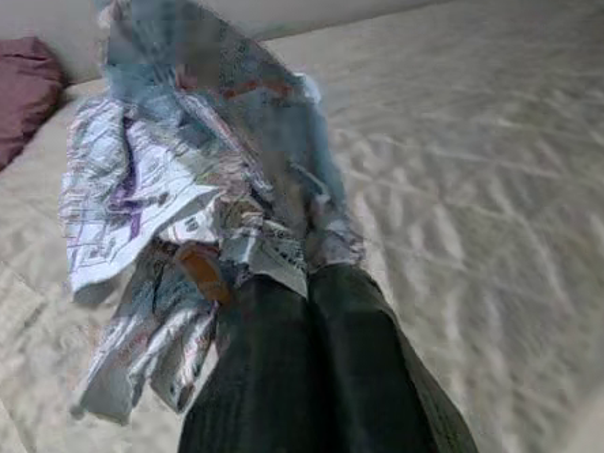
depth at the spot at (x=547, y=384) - 40.6 cm
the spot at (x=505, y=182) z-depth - 62.6 cm
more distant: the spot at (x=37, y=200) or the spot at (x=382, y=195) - the spot at (x=37, y=200)
